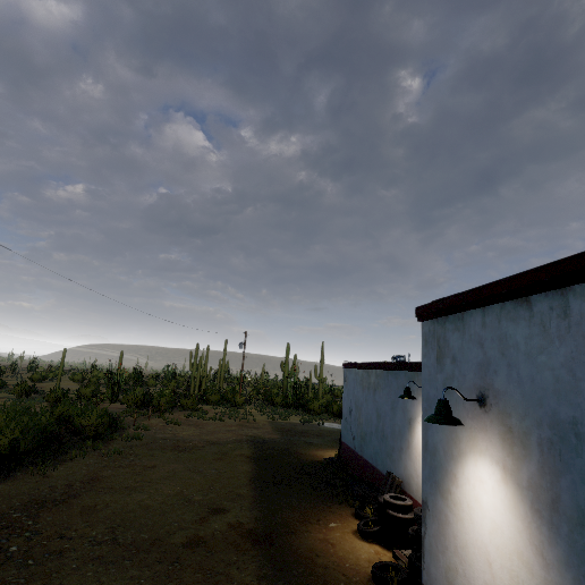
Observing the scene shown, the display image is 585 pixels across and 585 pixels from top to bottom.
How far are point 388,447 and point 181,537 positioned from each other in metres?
6.44

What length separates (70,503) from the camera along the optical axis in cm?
926

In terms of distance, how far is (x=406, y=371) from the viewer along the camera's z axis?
10640 millimetres

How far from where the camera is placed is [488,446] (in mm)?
4537

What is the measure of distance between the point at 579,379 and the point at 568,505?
3.73ft

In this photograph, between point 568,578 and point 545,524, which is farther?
point 545,524

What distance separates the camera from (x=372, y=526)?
8938 mm

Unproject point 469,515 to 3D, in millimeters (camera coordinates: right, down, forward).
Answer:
(2238, 2840, 4748)

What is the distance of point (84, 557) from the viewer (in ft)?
22.1

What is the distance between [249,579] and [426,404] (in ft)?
14.9

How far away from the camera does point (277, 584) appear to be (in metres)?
6.56

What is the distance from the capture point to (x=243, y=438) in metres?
20.2

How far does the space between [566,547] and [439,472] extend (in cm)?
219

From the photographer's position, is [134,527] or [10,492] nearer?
[134,527]

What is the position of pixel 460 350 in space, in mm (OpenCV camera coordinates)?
(2377, 841, 5286)

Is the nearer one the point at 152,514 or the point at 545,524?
the point at 545,524

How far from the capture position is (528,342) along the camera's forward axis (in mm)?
4055

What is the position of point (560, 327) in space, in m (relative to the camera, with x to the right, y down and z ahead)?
(2.61, 0.35, 3.67)

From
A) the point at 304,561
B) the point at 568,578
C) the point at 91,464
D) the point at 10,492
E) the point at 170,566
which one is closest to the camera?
the point at 568,578

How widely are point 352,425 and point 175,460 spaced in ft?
23.7

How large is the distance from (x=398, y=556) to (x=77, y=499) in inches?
324

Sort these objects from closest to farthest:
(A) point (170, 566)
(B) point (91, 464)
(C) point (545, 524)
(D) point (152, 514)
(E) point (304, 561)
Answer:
(C) point (545, 524) → (A) point (170, 566) → (E) point (304, 561) → (D) point (152, 514) → (B) point (91, 464)

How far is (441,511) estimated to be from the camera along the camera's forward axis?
5.37 meters
